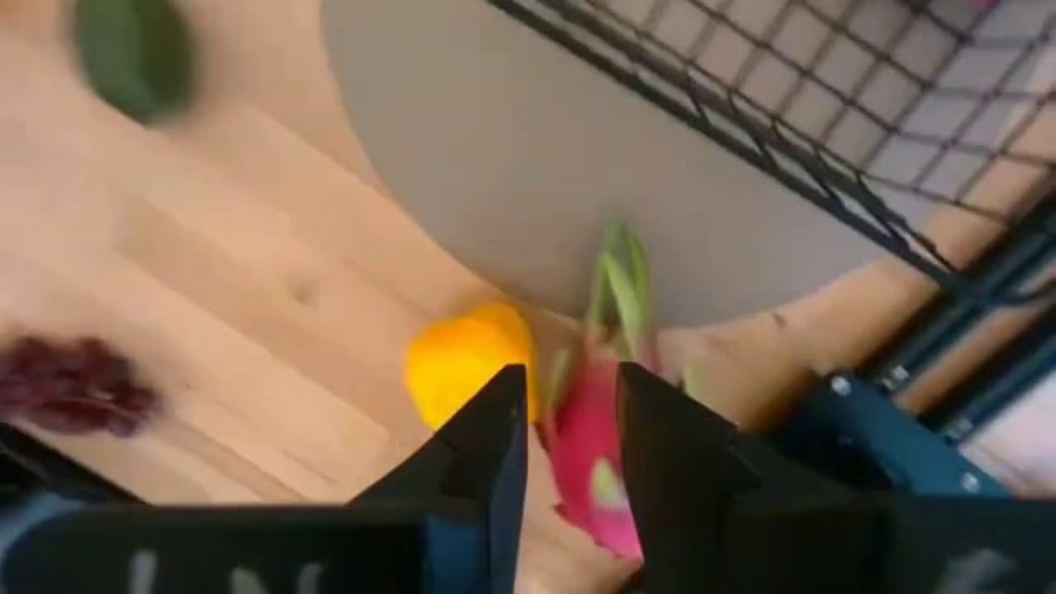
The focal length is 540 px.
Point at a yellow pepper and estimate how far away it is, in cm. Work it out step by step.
Location: (474, 344)
Edges: (405, 370), (534, 359)
Apparent span = sqrt((534 - 405)^2 + (370 - 359)^2) = 129 px
Physical span: about 6.2 cm
Depth = focal length * physical span / apparent span = 540 * 6.2 / 129 = 26.0 cm
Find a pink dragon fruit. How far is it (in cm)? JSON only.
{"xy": [578, 423], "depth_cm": 24.0}
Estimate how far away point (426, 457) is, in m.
0.07
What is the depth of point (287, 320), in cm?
34.9
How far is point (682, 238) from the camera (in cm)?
28.8
